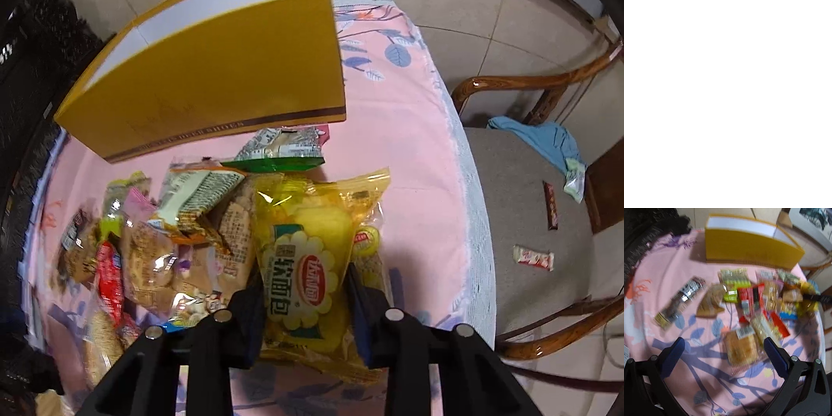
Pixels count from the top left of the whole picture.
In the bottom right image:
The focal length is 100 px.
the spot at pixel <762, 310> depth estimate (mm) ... 194
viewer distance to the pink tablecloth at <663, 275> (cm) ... 23.9
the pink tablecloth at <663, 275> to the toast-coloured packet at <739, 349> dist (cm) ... 29.2
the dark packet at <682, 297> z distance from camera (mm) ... 197
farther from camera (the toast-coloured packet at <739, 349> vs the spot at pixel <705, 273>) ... spot at pixel <705, 273>
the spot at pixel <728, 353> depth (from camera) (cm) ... 16.6
